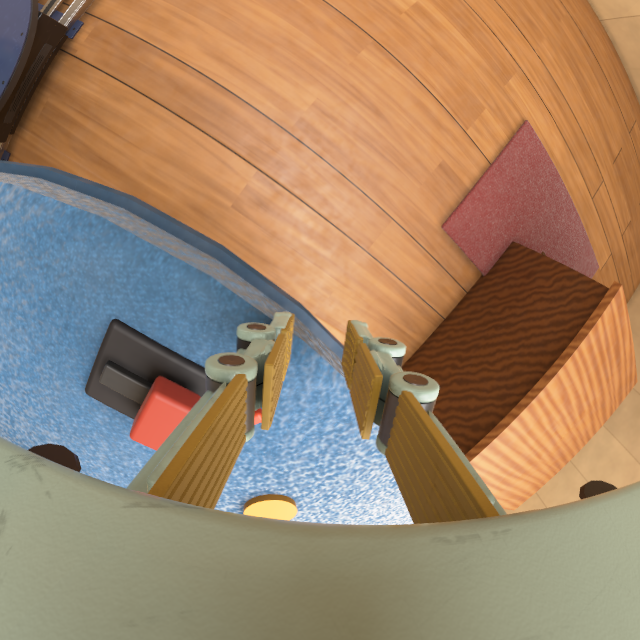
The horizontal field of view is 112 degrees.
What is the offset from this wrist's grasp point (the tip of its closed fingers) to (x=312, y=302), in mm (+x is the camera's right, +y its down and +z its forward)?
(-23, -74, 831)

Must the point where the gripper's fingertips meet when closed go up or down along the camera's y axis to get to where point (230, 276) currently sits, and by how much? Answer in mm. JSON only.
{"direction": "up", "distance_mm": 51}

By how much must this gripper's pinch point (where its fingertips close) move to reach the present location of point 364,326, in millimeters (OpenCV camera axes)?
(29, -15, 8)

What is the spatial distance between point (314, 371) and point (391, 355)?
0.302 feet

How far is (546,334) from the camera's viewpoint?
78.3cm

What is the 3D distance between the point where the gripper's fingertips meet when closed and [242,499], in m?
0.22

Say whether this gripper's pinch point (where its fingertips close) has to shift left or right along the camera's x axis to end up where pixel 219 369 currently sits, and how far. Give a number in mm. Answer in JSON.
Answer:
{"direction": "left", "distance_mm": 36}

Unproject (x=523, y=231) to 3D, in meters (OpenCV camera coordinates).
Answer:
(0.766, -0.333, 1.039)

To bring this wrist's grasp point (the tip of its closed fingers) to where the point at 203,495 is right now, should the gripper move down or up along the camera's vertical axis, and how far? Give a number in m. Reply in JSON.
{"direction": "down", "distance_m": 0.028}

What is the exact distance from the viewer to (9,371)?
190 millimetres

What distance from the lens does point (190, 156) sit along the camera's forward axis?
757 mm

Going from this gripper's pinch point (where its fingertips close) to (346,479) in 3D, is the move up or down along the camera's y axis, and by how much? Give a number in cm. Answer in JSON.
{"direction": "down", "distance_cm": 15.2}

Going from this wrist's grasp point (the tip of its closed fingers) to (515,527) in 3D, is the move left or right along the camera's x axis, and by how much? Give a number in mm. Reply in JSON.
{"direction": "right", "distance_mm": 23}

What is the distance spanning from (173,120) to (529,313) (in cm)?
116.4

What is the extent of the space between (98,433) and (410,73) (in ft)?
3.52

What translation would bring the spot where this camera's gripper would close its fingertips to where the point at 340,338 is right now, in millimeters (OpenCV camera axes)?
(71, 44, 913)

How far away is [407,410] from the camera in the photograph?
0.11m

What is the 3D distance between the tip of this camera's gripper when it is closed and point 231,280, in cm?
8.3

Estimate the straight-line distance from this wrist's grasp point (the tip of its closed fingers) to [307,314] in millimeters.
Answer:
82

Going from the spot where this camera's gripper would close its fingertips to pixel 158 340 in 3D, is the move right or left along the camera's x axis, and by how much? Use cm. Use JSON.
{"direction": "left", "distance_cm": 11.2}
